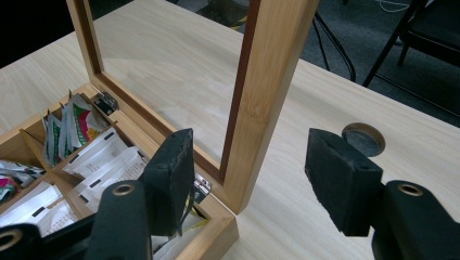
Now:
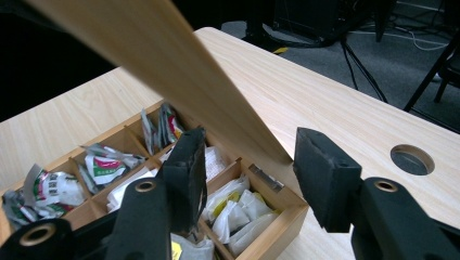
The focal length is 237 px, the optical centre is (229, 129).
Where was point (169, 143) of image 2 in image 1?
[75, 149]
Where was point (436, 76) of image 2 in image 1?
[398, 39]
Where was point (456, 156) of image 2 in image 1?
[406, 132]
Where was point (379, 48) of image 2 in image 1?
[346, 11]
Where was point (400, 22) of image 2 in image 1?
out of view
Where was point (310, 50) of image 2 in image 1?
hidden
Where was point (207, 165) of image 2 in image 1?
[124, 171]
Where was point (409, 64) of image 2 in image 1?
[375, 27]
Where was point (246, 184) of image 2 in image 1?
hidden
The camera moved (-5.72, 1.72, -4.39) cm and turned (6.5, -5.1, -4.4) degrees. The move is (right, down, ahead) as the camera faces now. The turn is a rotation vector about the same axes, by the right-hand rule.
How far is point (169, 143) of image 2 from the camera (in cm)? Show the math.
Same point in image 1: (75, 149)
Lens distortion: small
Without the rotation = (75, 149) rotated by (-6.5, 5.1, 4.4) degrees = (100, 164)
Shift in x = 100 − 169 = -69 px
Pixels from centre = 100 − 229 = -129 px
Depth = (focal length × move right − pixels from centre × move ahead) / shift = (237 × (-5.72) − (-129) × (-4.39)) / (-69) = (-1355.64 − 566.31) / (-69) = -1921.95 / (-69) = 27.9 cm
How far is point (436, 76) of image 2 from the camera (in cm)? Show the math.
Same point in image 1: (398, 39)
Lens distortion: small
Without the rotation = (398, 39) rotated by (-6.5, 5.1, 4.4) degrees = (431, 78)
Shift in x = 431 − 436 = -5 px, too small to triangulate
Depth ≈ 128.2 cm
